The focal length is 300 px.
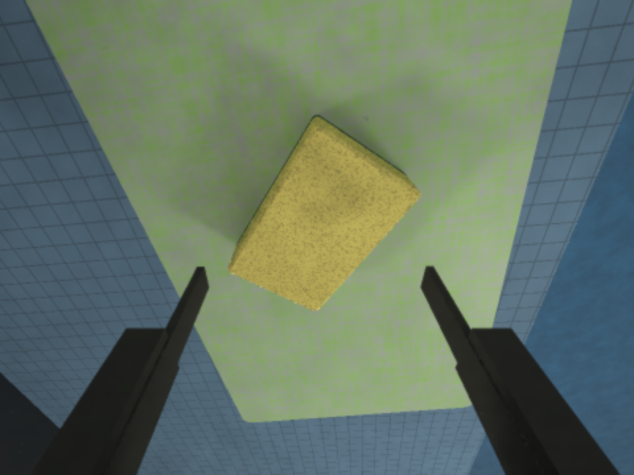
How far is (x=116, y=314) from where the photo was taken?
0.241 meters

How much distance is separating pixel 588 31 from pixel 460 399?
1.034 ft

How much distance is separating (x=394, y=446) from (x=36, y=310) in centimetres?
40.5

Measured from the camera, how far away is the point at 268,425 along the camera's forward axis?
0.339 m

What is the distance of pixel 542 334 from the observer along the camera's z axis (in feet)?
3.993

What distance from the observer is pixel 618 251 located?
3.310 feet

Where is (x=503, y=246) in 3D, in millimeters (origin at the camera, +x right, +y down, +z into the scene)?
(129, 6, 214)

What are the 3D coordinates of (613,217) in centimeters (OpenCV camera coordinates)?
(88.9, -6.1, 94.0)

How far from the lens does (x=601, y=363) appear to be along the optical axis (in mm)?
1322

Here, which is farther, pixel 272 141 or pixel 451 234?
pixel 451 234

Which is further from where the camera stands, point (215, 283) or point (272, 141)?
point (215, 283)

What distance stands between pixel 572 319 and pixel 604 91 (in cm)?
135.7

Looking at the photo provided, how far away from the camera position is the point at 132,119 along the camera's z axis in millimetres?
161

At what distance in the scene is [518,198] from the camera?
195 mm

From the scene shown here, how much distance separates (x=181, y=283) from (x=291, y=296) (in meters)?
0.094

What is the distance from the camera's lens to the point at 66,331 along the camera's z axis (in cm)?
25.1

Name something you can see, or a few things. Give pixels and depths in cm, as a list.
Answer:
- sponge (321,217): 16.2 cm
